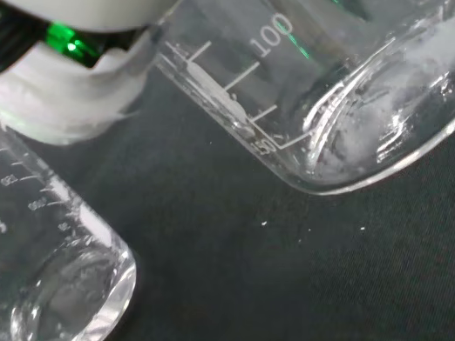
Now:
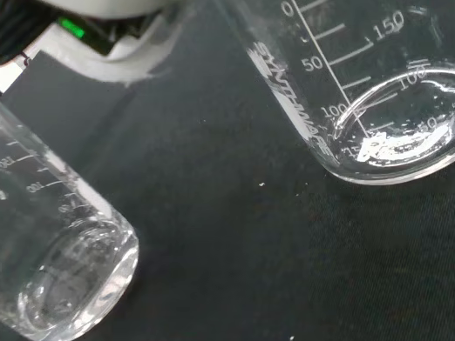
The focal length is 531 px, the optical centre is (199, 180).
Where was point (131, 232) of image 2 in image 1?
[128, 256]
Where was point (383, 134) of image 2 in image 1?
moved
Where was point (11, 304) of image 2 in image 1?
[5, 324]
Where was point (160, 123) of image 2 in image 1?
[164, 139]
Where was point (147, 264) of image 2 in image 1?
[147, 288]
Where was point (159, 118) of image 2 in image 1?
[164, 133]
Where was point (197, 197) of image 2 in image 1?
[199, 222]
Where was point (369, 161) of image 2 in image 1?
moved
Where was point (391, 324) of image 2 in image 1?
out of view
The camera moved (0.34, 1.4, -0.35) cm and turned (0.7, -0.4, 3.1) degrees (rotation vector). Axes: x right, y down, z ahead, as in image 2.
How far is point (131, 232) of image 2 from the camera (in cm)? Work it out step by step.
In image 1: (128, 256)
Lens distortion: small
Corrected for the turn = (128, 256) rotated by (-0.7, 0.4, -3.1) degrees = (136, 266)
Disparity in y = 266 − 232 = 34 px
Pixels from centre = 266 − 180 = 86 px
Depth = (focal length × move down − pixels from centre × move ahead) / disparity = (531 × 1.4 − 86 × (-0.35)) / 34 = (743.4 − (-30.1)) / 34 = 773.5 / 34 = 22.8 cm
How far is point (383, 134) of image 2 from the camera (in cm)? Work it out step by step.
In image 1: it moved, so can't triangulate
Estimated depth ≈ 16.6 cm
